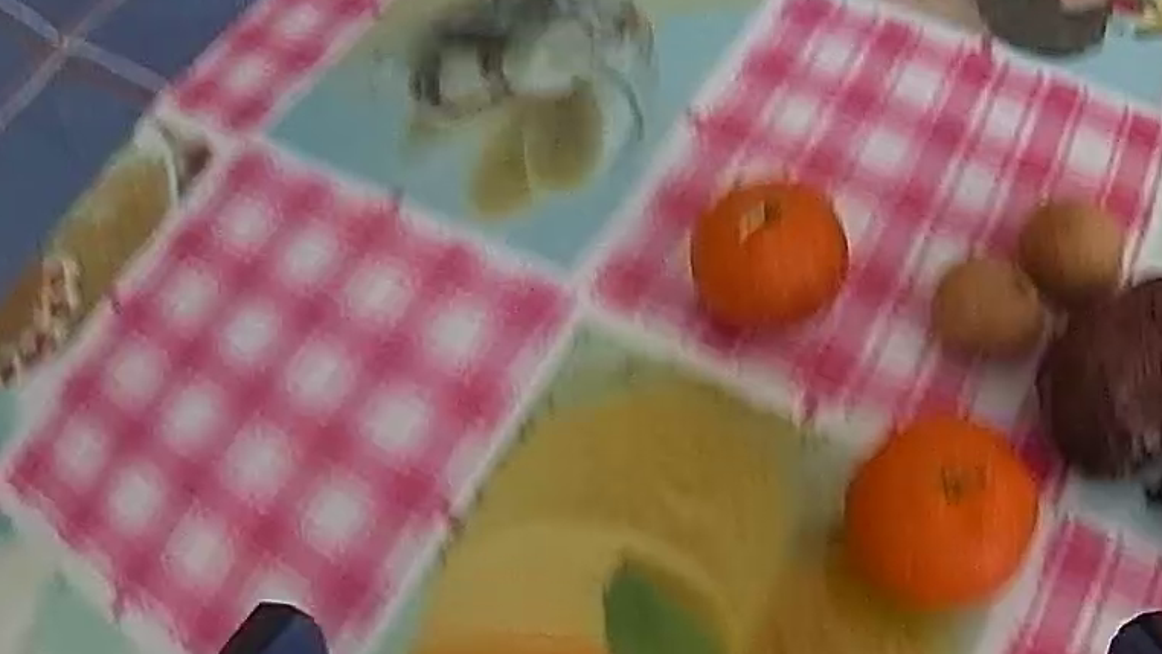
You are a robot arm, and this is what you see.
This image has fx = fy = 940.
The range from the camera to the small orange at x=941, y=512 is 166 millimeters.
The span of the small orange at x=941, y=512 from edge to edge is 38 millimeters.
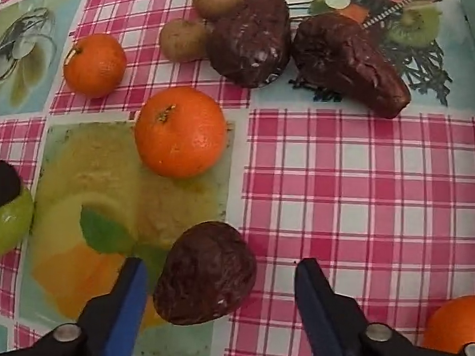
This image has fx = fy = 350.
The range from the camera to the dark brown fruit at x=208, y=269 is 118 millimeters.
The span of the dark brown fruit at x=208, y=269 from edge to edge is 32 millimeters.
